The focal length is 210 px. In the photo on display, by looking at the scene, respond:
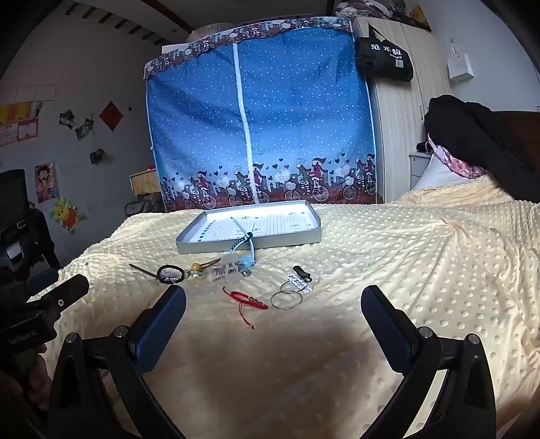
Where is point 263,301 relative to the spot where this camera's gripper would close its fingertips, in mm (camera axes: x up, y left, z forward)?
(-67, 13, 152)

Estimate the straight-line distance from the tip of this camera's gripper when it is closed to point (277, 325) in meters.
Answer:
0.127

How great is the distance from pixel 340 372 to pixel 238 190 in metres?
1.226

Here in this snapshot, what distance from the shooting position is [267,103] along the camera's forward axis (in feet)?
3.517

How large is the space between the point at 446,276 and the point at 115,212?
2847 mm

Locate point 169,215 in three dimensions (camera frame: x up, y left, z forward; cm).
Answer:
(4.7, 39.9, 74.1)

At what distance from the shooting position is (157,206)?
4.914ft

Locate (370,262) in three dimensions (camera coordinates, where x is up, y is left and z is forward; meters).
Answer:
(-0.059, -0.172, 0.327)

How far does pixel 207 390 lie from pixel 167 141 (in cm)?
151.9

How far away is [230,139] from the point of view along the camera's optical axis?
3.911 feet

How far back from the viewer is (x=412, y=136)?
3.426 ft

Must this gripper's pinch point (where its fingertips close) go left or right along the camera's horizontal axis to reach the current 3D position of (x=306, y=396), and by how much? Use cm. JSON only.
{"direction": "right", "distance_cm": 3.0}

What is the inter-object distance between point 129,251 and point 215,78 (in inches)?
47.10

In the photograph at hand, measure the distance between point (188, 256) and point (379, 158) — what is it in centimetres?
125.0

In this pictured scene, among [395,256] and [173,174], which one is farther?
[173,174]

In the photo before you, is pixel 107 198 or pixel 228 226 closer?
pixel 228 226

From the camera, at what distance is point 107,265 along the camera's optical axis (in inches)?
15.47

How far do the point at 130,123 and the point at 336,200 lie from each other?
2.921 m

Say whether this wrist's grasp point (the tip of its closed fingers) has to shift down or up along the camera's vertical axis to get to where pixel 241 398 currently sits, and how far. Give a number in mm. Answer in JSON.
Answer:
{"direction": "down", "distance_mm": 117}

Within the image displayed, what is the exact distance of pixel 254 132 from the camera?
3.782 ft

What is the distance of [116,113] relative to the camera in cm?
189.5

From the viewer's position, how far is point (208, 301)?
0.857 ft

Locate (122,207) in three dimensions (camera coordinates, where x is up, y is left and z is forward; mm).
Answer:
(261, 1907, 2137)

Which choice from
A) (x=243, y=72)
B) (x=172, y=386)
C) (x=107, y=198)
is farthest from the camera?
(x=107, y=198)

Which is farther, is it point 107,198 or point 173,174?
point 107,198

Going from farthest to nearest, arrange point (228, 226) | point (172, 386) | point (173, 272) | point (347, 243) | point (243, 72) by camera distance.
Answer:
point (243, 72) → point (228, 226) → point (347, 243) → point (173, 272) → point (172, 386)

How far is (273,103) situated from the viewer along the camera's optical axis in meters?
1.067
